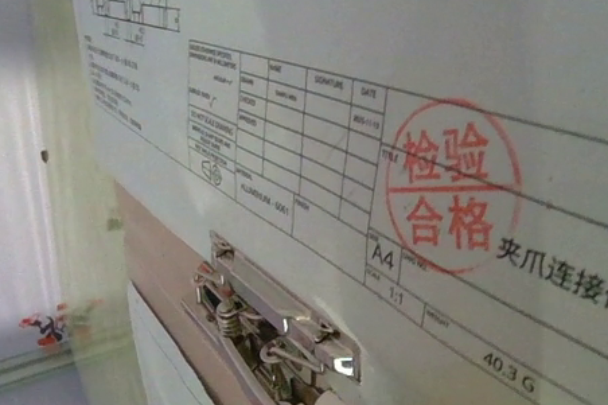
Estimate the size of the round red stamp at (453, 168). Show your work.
True size ≈ 2.6 cm
Opposite edges: (453, 100), (453, 272)
Size in the image = 272 − 100 = 172 px
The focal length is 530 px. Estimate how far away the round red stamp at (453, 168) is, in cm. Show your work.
Depth = focal length × true size ÷ size in the image = 530 × 2.6 ÷ 172 = 8.0 cm
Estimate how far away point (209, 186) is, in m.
0.152
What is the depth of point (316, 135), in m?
0.104
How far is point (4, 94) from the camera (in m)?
0.402
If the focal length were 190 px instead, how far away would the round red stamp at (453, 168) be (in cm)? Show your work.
Depth = focal length × true size ÷ size in the image = 190 × 2.6 ÷ 172 = 2.9 cm
